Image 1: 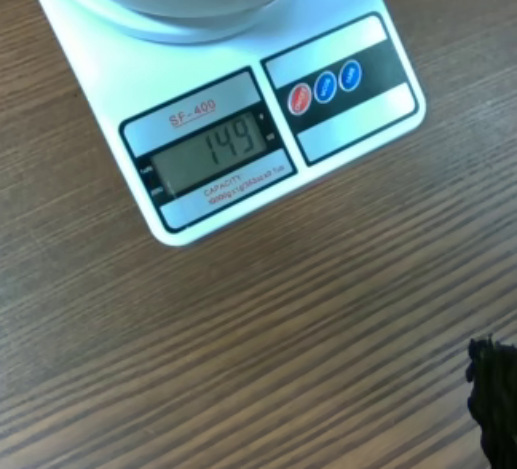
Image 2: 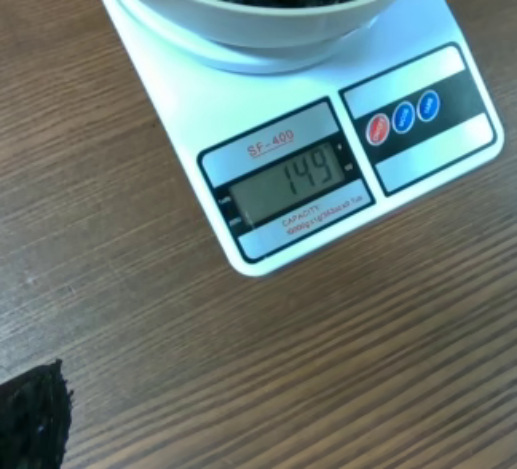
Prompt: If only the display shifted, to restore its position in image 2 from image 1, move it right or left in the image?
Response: right

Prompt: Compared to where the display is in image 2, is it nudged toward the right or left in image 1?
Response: left

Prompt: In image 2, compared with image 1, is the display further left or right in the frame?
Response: right

